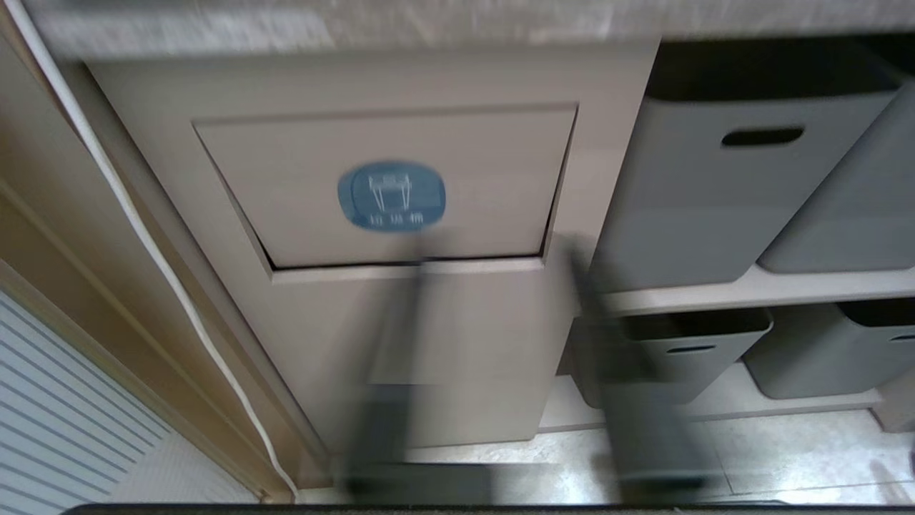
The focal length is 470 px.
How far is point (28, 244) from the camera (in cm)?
35.1
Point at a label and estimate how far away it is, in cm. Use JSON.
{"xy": [392, 190], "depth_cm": 42.5}
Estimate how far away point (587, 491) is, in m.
0.890
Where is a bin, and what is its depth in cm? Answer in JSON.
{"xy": [837, 347], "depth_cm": 77.2}
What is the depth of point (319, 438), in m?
0.847
